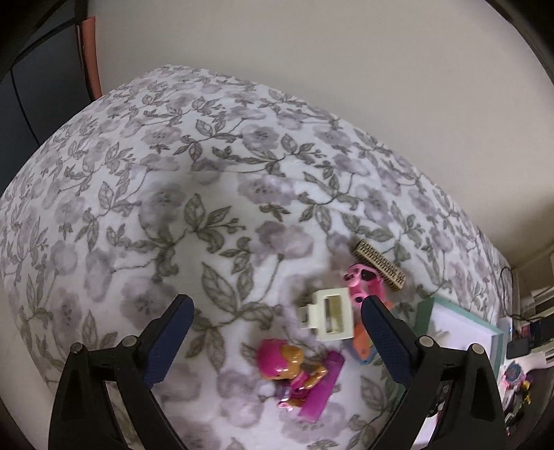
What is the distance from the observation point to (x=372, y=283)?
234 millimetres

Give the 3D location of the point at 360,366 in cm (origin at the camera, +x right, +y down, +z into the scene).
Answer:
(9.5, 14.3, 19.3)

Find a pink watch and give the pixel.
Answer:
(359,280)

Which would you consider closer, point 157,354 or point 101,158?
point 157,354

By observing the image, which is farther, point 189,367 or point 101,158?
point 101,158

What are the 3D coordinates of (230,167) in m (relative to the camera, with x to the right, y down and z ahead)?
(-0.064, -0.099, 0.282)

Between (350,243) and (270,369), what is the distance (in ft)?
0.589

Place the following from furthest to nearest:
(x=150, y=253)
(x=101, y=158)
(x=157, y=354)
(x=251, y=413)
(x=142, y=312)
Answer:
1. (x=101, y=158)
2. (x=150, y=253)
3. (x=142, y=312)
4. (x=251, y=413)
5. (x=157, y=354)

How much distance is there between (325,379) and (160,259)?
0.684 ft

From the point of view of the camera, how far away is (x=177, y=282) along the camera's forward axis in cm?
20.1

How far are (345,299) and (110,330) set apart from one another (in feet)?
0.819

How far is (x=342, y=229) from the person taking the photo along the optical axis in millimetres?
266

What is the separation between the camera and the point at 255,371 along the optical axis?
177 millimetres

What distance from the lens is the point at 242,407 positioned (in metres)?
0.157

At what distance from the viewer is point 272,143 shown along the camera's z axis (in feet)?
1.052

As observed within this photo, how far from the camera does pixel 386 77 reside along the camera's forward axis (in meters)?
0.295

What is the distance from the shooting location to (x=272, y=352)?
159mm

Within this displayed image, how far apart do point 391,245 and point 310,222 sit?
120 millimetres

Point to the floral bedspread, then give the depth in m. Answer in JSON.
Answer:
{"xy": [207, 172], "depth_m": 0.258}

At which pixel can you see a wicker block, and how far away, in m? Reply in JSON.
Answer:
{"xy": [380, 265], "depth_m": 0.238}
